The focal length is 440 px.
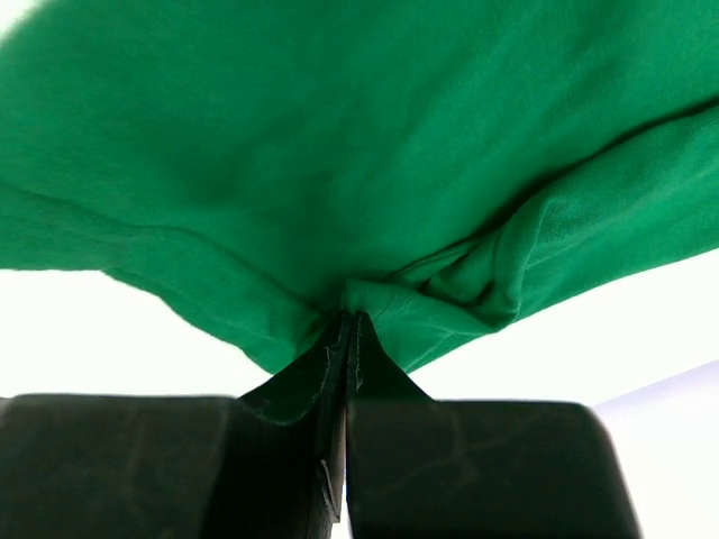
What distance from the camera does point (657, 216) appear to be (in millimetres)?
158

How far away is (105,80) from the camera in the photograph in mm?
74

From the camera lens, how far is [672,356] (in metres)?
0.40

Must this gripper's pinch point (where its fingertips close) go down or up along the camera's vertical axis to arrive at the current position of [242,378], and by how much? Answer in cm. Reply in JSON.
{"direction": "down", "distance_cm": 3.3}

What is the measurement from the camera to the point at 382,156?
0.11 metres

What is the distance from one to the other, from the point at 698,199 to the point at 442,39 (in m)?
0.12

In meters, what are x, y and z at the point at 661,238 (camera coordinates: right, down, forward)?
(0.113, -0.011, 0.169)

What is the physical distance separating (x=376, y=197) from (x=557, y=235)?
5.8 centimetres

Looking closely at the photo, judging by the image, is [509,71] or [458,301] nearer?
[509,71]

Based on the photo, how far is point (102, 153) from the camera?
0.274 feet

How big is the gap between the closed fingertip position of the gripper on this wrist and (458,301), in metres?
0.04

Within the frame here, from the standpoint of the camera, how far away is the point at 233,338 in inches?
6.19

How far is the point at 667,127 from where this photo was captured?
0.12 metres

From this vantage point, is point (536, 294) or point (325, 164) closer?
point (325, 164)

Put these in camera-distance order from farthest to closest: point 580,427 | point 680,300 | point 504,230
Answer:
point 680,300 > point 504,230 > point 580,427

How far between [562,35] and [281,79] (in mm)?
61

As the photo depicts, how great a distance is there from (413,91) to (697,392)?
0.56 metres

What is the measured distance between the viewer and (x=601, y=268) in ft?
0.59

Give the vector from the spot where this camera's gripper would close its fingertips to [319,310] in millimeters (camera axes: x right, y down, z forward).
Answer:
(-12, -3, 8)

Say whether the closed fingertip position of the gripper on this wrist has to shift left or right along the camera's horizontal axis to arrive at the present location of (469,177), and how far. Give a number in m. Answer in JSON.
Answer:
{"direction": "right", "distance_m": 0.033}

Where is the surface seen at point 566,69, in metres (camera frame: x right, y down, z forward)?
(0.046, -0.046, 0.101)

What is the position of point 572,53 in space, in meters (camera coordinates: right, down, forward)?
(0.046, -0.048, 0.098)

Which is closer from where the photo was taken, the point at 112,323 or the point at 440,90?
the point at 440,90

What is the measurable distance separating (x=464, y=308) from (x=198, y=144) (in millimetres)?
109

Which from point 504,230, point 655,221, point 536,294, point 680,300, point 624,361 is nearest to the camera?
point 504,230

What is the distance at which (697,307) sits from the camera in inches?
11.68

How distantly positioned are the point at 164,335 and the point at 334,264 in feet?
0.23
